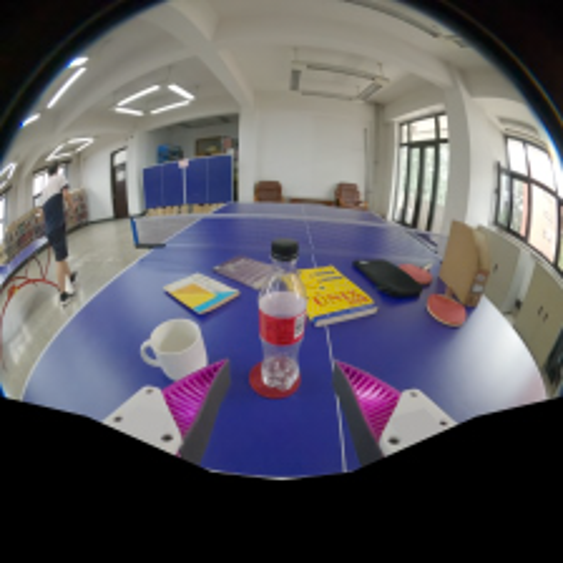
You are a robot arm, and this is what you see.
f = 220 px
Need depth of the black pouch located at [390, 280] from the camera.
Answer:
Approx. 67.3 centimetres.
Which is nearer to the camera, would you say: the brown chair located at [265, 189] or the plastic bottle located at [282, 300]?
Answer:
The plastic bottle.
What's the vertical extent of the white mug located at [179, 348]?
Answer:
Approx. 8.9 centimetres.
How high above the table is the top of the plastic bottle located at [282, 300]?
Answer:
Approx. 24.4 centimetres.
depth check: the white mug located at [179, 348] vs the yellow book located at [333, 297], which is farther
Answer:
The yellow book.
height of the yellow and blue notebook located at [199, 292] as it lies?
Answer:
Approx. 1.7 centimetres.
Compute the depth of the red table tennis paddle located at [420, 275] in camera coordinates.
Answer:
Approx. 73.4 centimetres.
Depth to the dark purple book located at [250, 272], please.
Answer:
Approx. 70.8 centimetres.
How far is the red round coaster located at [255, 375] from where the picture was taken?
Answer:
Approx. 36.2 centimetres.
